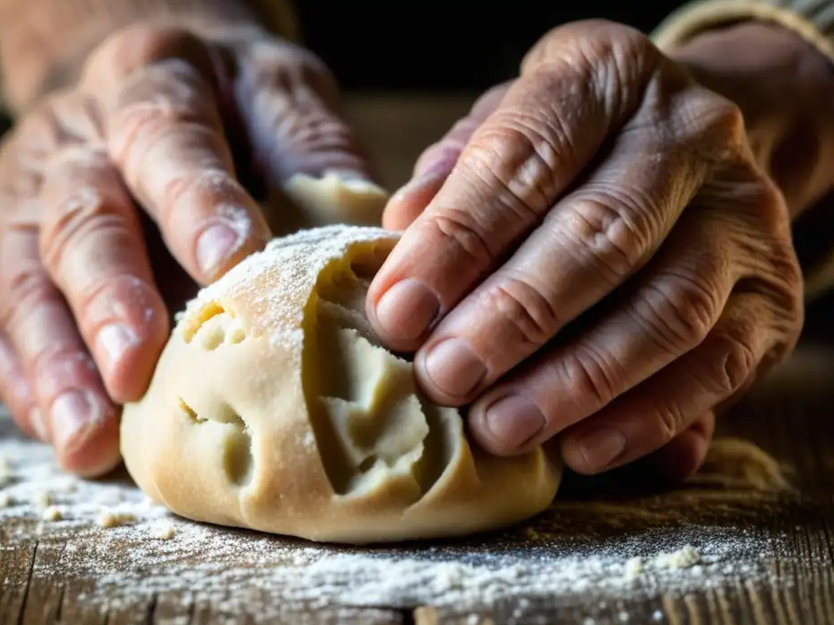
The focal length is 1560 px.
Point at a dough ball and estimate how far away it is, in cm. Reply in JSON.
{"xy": [312, 414], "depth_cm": 40.3}
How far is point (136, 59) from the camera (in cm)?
49.9
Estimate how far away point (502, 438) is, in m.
0.405
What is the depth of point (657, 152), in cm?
42.0
